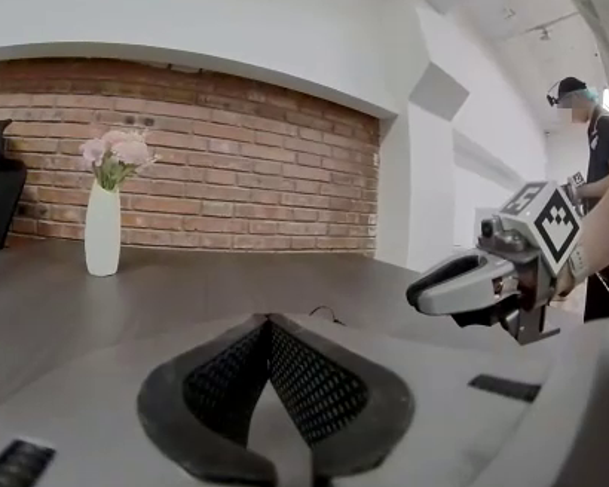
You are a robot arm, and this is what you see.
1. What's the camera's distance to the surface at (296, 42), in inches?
Its depth is about 26.2in.
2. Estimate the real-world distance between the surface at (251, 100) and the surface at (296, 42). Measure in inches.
The distance is about 12.1in.
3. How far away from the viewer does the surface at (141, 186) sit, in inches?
About 24.7in.
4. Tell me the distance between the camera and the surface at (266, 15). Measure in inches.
It's roughly 23.1in from the lens.
